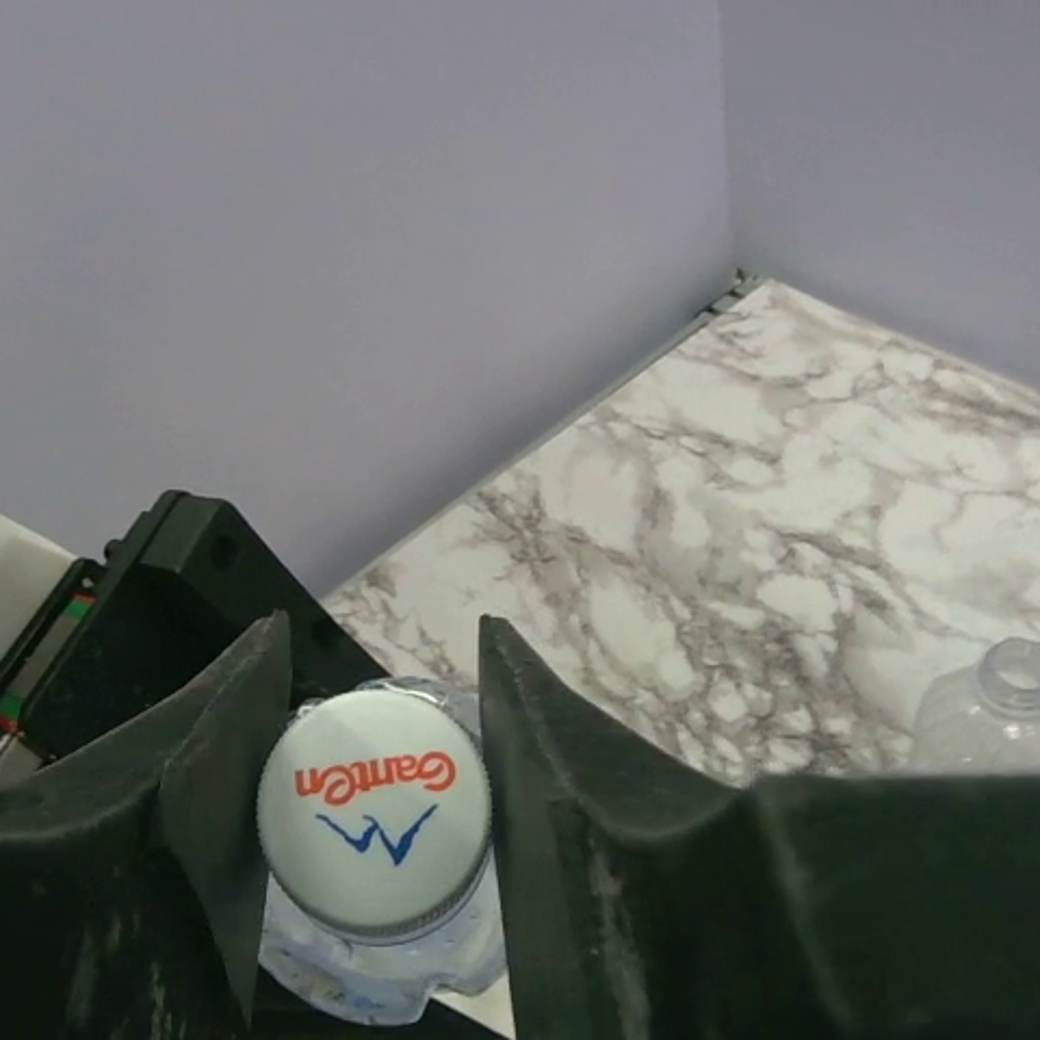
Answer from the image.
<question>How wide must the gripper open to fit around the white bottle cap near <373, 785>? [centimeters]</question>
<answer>2.9 centimetres</answer>
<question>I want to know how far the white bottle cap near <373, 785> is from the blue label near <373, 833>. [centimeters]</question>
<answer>0.6 centimetres</answer>
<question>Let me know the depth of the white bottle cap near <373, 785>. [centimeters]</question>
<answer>10.8 centimetres</answer>
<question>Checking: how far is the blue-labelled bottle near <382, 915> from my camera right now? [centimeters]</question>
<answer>10.3 centimetres</answer>
